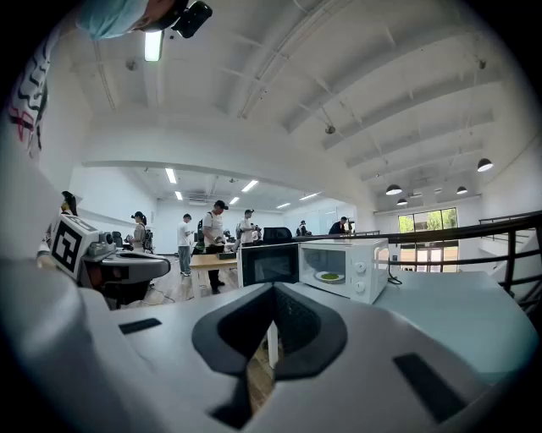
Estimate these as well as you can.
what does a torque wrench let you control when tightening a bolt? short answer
How much torque is applied
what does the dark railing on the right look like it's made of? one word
Metal
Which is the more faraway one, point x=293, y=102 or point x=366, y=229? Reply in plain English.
Point x=366, y=229 is further away.
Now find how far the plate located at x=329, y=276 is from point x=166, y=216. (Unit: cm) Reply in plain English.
My estimate is 635 centimetres.
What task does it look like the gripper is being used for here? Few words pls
Putting food in or taking it out of a microwave
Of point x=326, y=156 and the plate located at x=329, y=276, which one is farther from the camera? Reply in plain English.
point x=326, y=156
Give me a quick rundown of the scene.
A fisheye view from a gripper in a big white room with a high ceiling and hanging lamps. A white appliance with its door open sits on a table straight ahead, with something yellow-green inside. Several people, some in caps, are standing around tables in the background.
